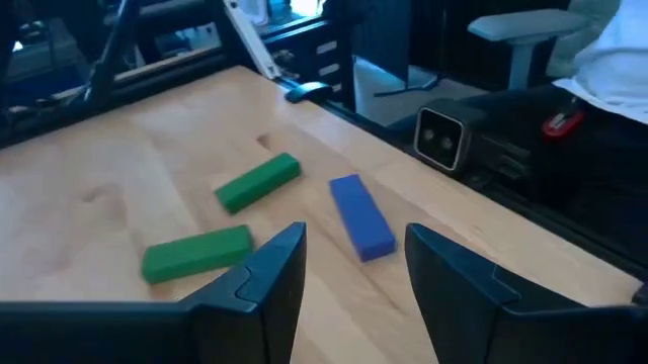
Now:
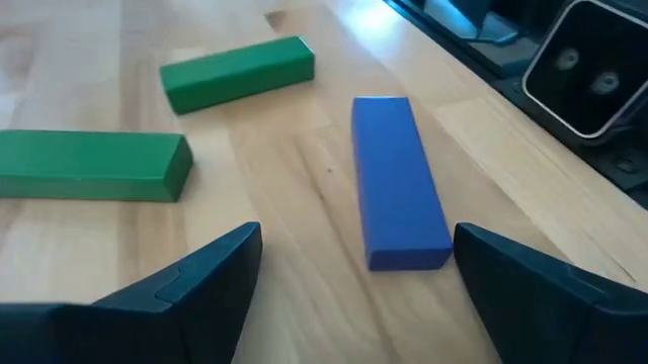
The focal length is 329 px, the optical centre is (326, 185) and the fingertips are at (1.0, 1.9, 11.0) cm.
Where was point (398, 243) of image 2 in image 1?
[371, 243]
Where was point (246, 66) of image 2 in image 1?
[264, 178]
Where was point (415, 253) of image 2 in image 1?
[380, 245]
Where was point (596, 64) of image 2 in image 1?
[440, 135]
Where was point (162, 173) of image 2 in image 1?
[245, 245]
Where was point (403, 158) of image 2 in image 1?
[362, 205]
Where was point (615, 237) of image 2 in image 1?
[475, 214]
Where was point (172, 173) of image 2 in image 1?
[249, 243]
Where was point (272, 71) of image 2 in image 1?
[279, 176]
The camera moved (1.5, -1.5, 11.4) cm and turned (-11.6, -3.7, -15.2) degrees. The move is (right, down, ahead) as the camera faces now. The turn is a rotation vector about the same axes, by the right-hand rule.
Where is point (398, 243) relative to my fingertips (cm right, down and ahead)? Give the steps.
In image 1: (371, 243)
Lens distortion: small
With the camera's turn undone = (371, 243) rotated by (11.6, 3.7, 15.2) degrees = (384, 189)
Disparity in y = 189 - 243 = -54 px
Pixels from centre = 189 - 185 = 4 px
Depth = (focal length · move down - pixels from centre · move ahead) / disparity = (329 · (-1.5) - 4 · 11.4) / (-54) = (-493.5 - 45.6) / (-54) = -539.1 / (-54) = 10.0 cm
Right of the camera = (x - centre x) · depth / focal length = (398 - 326) · 10.0 / 329 = 2.2 cm
Down from the camera = (y - centre y) · depth / focal length = (243 - 185) · 10.0 / 329 = 1.8 cm
From the fingertips = (right, down, depth) - fingertips = (2.2, 1.8, 10.0) - (1.0, 1.9, 11.0) = (1.2, -0.1, -1.0) cm
Between the fingers? yes
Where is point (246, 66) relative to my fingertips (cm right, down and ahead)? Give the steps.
In image 1: (264, 178)
Lens distortion: small
With the camera's turn undone = (264, 178) rotated by (11.6, 3.7, 15.2) degrees = (297, 98)
Disparity in x = 297 - 246 = 51 px
Pixels from centre = 297 - 326 = -29 px
Depth = (focal length · move right - pixels from centre · move ahead) / disparity = (329 · 1.5 - (-29) · 11.4) / 51 = (493.5 - (-330.6)) / 51 = 824.1 / 51 = 16.2 cm
Right of the camera = (x - centre x) · depth / focal length = (246 - 326) · 16.2 / 329 = -3.9 cm
Down from the camera = (y - centre y) · depth / focal length = (66 - 185) · 16.2 / 329 = -5.9 cm
From the fingertips = (right, down, depth) - fingertips = (-3.9, -5.9, 16.2) - (1.0, 1.9, 11.0) = (-4.9, -7.8, 5.2) cm
Between the fingers? no
